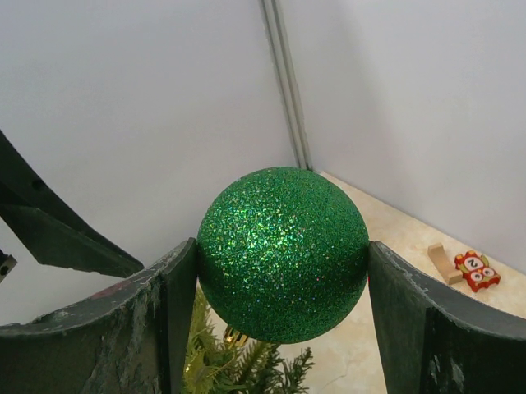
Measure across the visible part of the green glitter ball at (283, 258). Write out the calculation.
Real size ≈ 6.8 cm
Opposite edges: (283, 167), (283, 343)
Apparent size = 343 - 167 = 176 px
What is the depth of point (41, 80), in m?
0.517
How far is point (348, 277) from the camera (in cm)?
13.2
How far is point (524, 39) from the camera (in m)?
0.424
